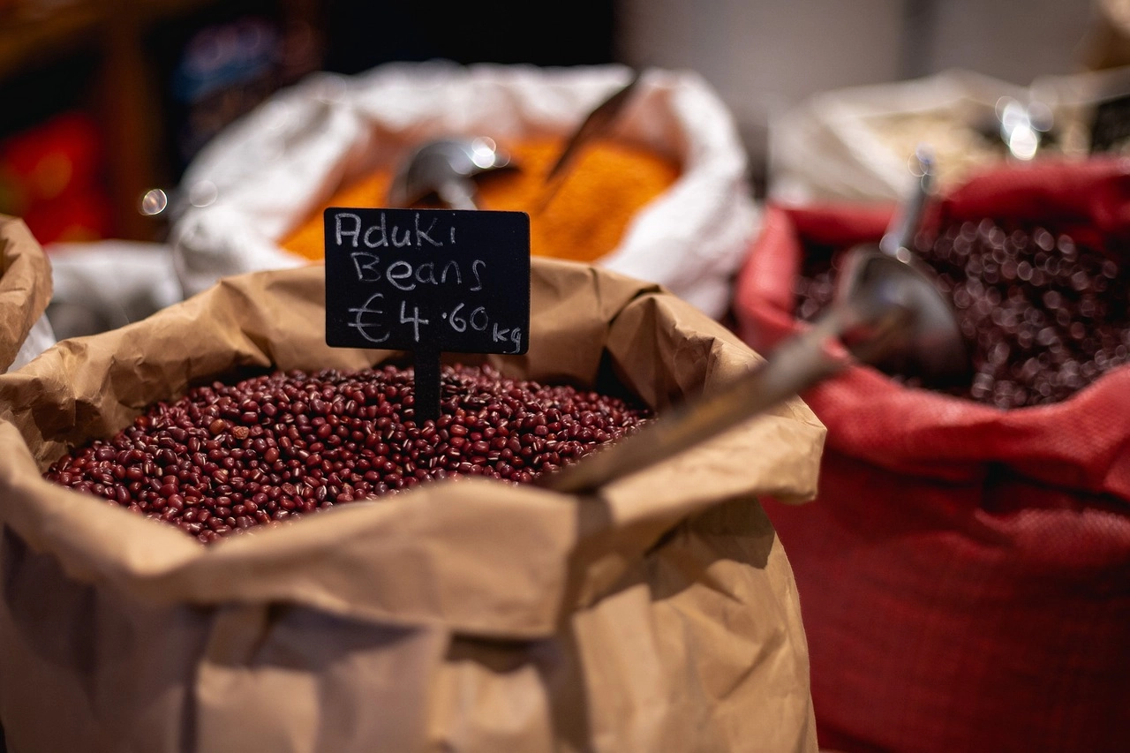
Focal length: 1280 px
Q: Estimate the real-world distance between the black chalkboard sign located at (427, 284) and the chalkboard sign stake located at (427, 385).
Options: 0.013 m | 0.007 m | 0.027 m | 0.053 m
A: 0.053 m
Q: depth of the white fabric sack located at (469, 101)
Options: 0.623 m | 1.172 m | 4.144 m | 2.204 m
A: 1.172 m
Q: For this photo, is the black chalkboard sign or the spot at pixel (624, 613) closer to the camera?
Options: the black chalkboard sign | the spot at pixel (624, 613)
A: the spot at pixel (624, 613)
Q: Tell me the distance from the viewpoint to the chalkboard sign stake.
Options: 0.647 m | 1.021 m
A: 0.647 m
